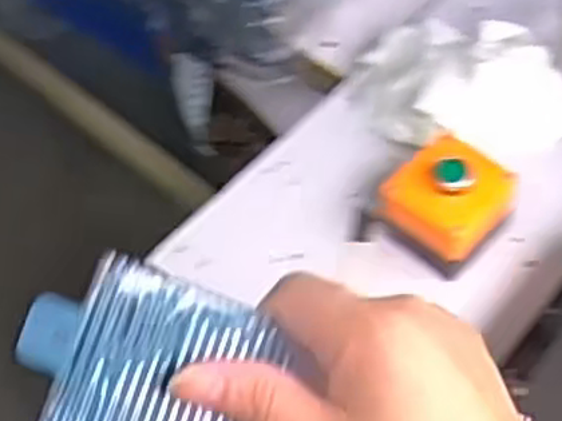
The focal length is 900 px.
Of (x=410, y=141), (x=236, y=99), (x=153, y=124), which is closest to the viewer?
(x=410, y=141)

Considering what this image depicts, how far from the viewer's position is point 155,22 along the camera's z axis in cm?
88.4

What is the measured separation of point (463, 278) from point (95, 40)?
1.17 m

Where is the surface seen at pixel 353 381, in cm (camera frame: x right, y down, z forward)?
(2.3, 5.5, 28.3)

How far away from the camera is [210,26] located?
845 millimetres

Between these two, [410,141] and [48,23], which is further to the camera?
[48,23]

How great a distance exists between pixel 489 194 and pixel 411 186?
0.190ft

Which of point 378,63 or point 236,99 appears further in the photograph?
point 236,99

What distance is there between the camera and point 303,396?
0.952 ft

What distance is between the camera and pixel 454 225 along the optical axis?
0.64 m

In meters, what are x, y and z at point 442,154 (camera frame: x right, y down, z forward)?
(0.120, -0.042, 0.667)

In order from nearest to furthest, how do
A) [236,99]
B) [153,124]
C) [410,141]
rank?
[410,141], [236,99], [153,124]

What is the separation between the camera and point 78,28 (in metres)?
1.69

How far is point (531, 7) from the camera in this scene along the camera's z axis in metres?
0.81

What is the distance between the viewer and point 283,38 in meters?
0.82

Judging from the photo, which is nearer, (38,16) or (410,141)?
(410,141)

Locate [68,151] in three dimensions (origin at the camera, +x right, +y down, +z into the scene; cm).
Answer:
(-34.9, -9.5, 155.2)

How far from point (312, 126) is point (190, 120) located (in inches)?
19.06

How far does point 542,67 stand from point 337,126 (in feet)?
0.59

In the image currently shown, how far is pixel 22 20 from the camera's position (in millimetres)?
1740

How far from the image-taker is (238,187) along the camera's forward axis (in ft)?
2.44

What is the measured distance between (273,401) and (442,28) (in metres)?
0.55

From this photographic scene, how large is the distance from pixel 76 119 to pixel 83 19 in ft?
0.70
